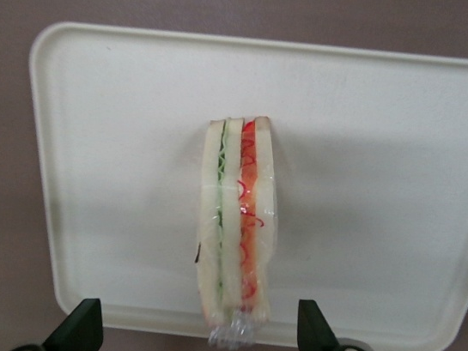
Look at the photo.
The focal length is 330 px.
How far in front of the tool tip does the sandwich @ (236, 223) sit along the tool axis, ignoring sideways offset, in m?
0.056 m
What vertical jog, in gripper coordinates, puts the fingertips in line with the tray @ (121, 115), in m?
Up 0.099 m
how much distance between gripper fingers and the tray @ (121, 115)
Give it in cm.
16.9 cm
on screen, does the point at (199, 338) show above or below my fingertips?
Below
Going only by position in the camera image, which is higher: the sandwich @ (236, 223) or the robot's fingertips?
The sandwich @ (236, 223)
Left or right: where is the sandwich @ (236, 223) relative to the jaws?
Right
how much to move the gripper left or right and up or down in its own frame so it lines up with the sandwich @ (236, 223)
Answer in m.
Right 0.018 m, up 0.026 m
